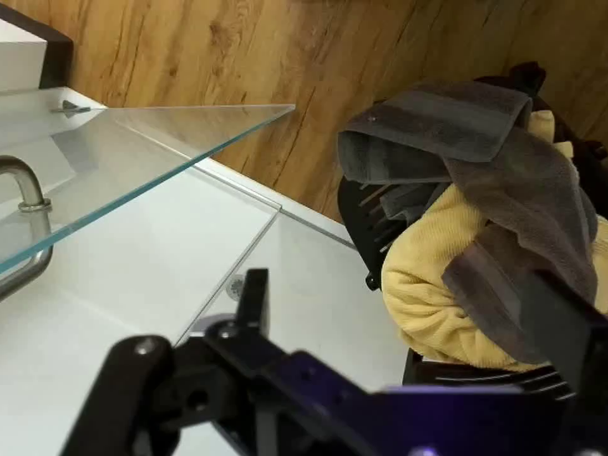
### From the camera, how far is the spot at (471, 285)?
Looks like 847 mm.

### Depth of the floor near (209, 50) from the viewer?
Depth: 1473 mm.

### distance camera the spot at (486, 229)
839 mm or so.

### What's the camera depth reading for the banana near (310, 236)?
I can't see the banana here.

